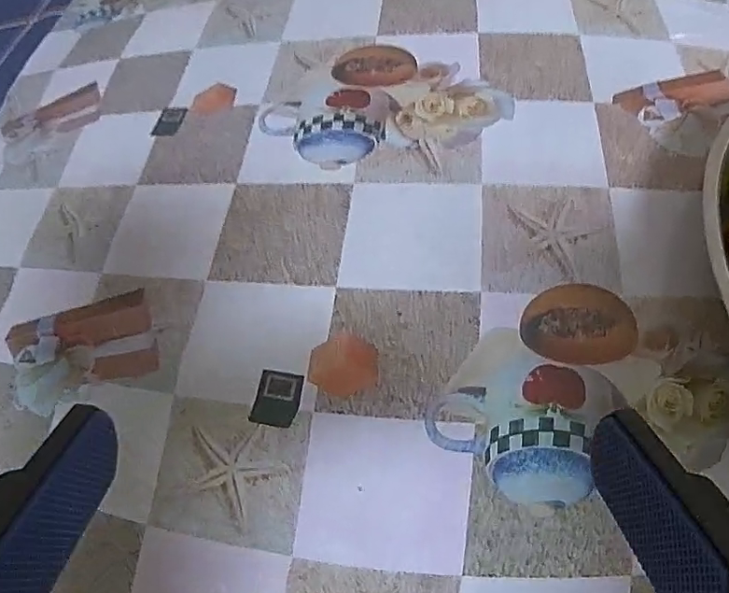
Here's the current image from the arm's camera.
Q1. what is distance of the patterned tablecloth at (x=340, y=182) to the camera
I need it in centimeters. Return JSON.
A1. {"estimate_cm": 29.3}

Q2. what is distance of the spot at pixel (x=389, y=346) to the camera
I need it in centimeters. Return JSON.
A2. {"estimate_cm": 24.6}

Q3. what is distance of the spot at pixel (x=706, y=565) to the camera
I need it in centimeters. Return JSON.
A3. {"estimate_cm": 6.6}

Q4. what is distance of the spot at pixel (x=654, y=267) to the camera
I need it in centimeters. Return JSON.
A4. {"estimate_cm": 24.3}

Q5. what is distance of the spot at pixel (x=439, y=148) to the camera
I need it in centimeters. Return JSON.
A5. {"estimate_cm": 29.4}

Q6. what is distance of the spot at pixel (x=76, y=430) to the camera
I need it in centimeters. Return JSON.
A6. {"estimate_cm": 9.3}

